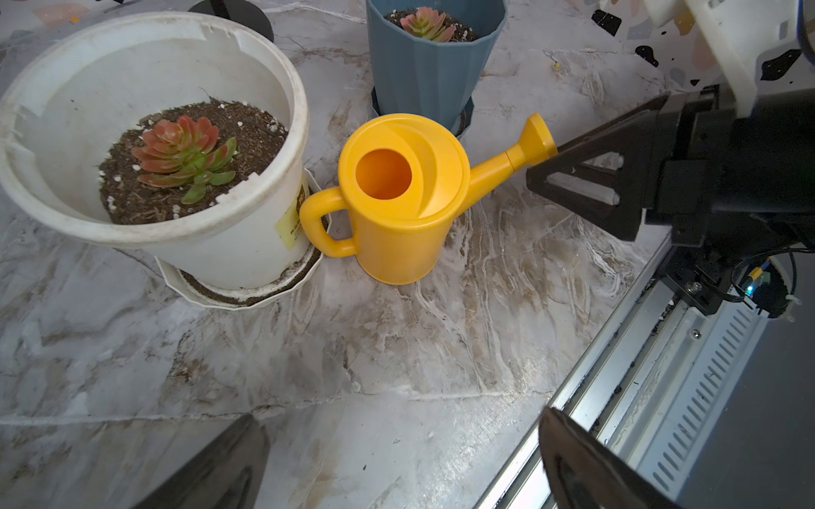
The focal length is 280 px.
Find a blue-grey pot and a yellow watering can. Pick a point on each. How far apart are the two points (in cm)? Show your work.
Blue-grey pot: pixel (425, 73), depth ≈ 26.4 cm
Yellow watering can: pixel (408, 181), depth ≈ 20.8 cm
Gap across the image ≈ 11.1 cm
Depth gap = 26.4 - 20.8 = 5.6 cm
Distance = sqrt(gap across the image^2 + depth gap^2) = sqrt(11.1^2 + 5.6^2) = 12.4 cm
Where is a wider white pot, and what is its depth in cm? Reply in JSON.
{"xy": [142, 64], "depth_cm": 19.9}
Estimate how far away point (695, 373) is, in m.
0.305
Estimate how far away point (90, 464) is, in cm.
21.9
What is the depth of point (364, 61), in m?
0.402
